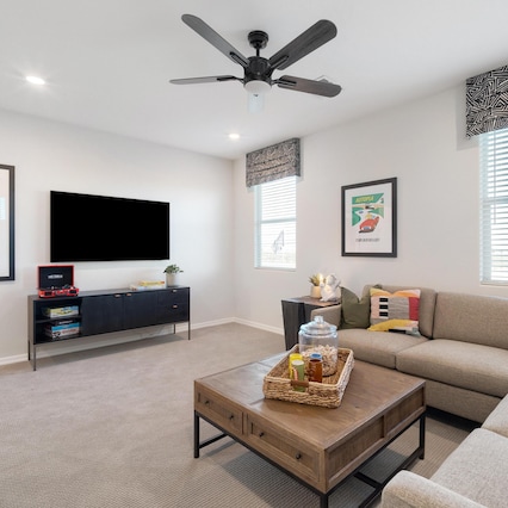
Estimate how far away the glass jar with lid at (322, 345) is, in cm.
203.9
